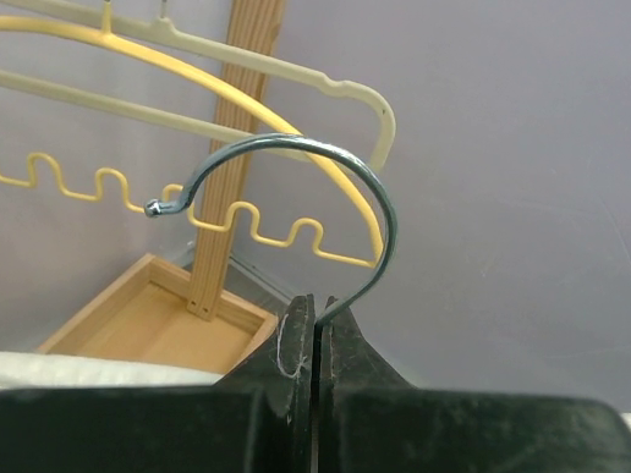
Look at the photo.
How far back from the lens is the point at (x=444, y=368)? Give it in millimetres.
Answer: Approximately 750 millimetres.
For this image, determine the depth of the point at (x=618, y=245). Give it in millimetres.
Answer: About 528 millimetres from the camera.
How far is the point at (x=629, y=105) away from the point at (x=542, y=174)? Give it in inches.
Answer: Looks like 4.2 inches.
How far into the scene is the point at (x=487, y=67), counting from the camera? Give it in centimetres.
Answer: Around 53.2 centimetres.
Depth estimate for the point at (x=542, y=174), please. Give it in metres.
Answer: The depth is 0.545 metres.
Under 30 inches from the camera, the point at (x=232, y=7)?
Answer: yes
